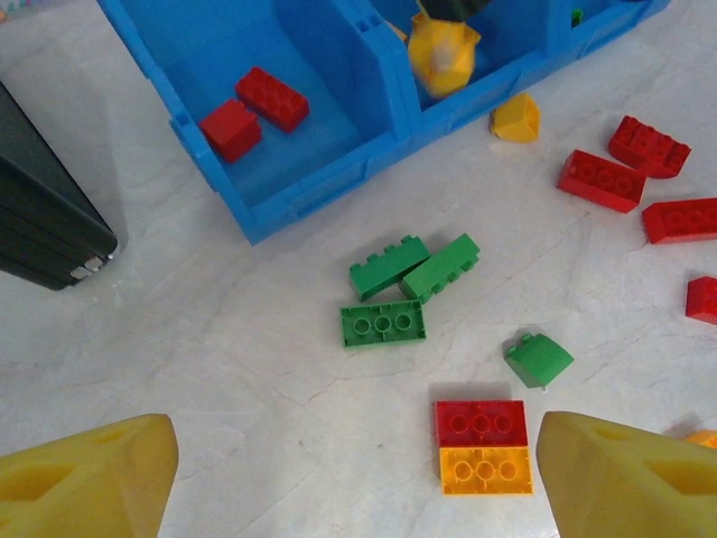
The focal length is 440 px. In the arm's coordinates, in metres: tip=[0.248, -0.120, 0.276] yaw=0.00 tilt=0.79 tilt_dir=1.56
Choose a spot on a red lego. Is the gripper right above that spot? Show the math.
Red lego: at (481, 423)
Going straight down, the gripper lands at: (351, 429)
Gap right in the image ≈ 0.094 m
Gap up in the image ≈ 0.004 m
Image right, in the arm's axes = (cos(yaw), sin(yaw)) = (cos(0.00), sin(0.00)) = (1.000, 0.000)
Image up, in the arm's axes = (-sin(yaw), cos(yaw)) = (0.000, 1.000)
Move = gap right * image right + gap up * image up = 0.094 * (1.000, 0.000) + 0.004 * (0.000, 1.000) = (0.094, 0.004) m
New position = tip + move = (0.248, -0.120) + (0.094, 0.004) = (0.342, -0.116) m
Distance to move = sqrt(0.094^2 + 0.004^2) = 0.094 m
Lined up (within 0.02 m)? 0.094 >= 0.02, so no
